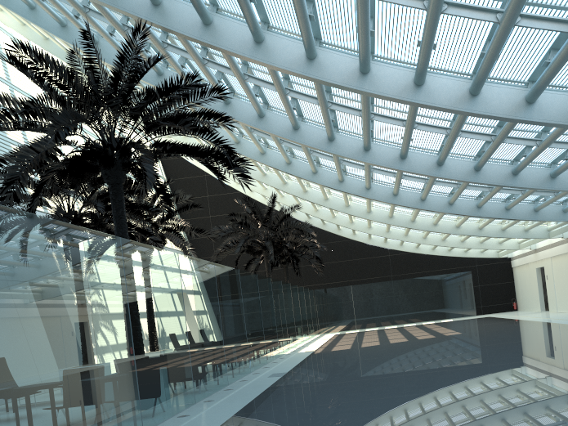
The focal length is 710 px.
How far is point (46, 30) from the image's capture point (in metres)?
20.0

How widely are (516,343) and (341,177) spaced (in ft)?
28.6

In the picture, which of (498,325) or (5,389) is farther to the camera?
(498,325)

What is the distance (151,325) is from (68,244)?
2.79 metres

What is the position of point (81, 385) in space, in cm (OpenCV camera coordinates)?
(-221, 188, 777)

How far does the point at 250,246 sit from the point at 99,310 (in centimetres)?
2317

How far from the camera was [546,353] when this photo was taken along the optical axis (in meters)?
13.9

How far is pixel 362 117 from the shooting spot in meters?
15.6

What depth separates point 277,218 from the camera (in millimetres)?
31951

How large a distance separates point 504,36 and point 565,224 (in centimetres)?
1924

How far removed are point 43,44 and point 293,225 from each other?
479 inches

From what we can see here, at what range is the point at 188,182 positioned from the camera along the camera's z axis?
147 ft

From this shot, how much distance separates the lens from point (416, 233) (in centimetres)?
3617

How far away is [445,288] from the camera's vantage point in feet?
134

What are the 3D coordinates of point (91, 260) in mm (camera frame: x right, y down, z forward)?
(-2278, 579, 8671)

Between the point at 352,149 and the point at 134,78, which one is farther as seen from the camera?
the point at 352,149

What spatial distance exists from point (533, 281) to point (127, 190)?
24.9 meters

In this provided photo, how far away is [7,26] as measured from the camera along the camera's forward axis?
28292 mm

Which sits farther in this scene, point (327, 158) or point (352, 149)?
point (327, 158)

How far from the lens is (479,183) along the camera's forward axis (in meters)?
18.2

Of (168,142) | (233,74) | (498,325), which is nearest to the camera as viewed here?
(168,142)

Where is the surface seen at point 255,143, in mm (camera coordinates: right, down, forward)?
(-896, -2190, 23585)

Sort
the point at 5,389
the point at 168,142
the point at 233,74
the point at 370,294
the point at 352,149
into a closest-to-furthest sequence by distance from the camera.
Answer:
1. the point at 5,389
2. the point at 168,142
3. the point at 233,74
4. the point at 352,149
5. the point at 370,294
